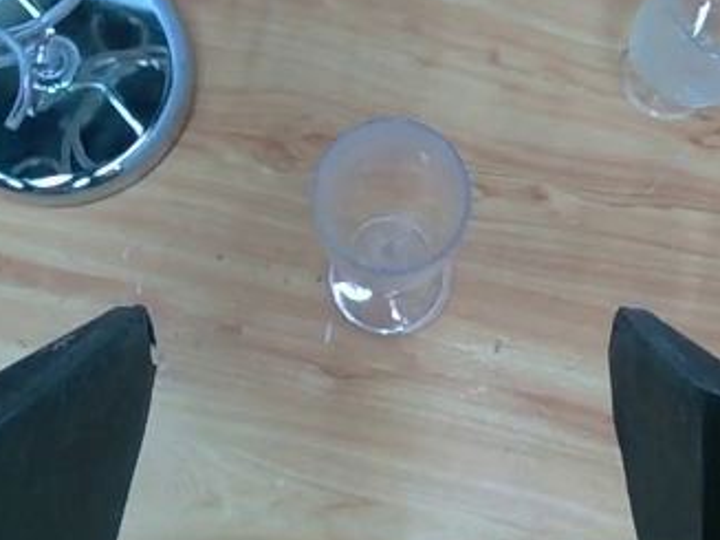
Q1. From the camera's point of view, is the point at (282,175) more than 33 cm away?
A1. yep

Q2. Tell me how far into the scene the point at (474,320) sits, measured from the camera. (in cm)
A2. about 51.7 cm

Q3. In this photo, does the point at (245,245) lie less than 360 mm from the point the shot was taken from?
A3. nope

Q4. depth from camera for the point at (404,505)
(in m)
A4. about 0.505 m

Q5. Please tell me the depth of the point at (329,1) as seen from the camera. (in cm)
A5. about 54.2 cm

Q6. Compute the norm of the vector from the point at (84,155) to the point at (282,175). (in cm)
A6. about 10.6 cm

